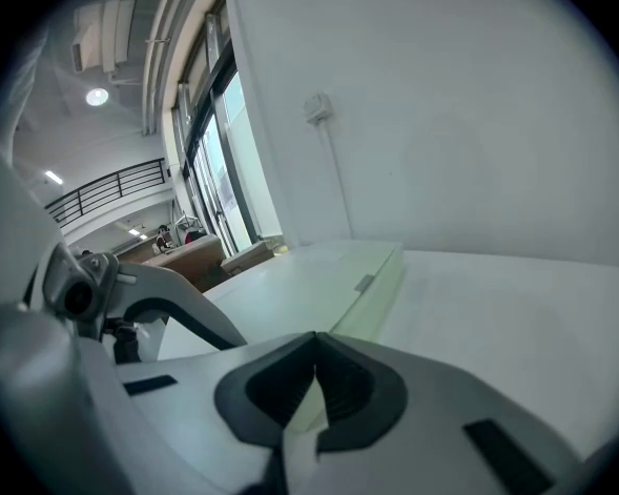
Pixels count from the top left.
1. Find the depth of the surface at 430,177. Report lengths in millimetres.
319 millimetres.
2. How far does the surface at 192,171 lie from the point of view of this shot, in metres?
2.626 metres.
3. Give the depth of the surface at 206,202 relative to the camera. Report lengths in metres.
2.597 metres.
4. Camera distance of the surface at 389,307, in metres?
0.216 metres.
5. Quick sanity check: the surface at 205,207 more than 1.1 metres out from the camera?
Yes.
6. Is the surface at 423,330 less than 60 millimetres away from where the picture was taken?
No.
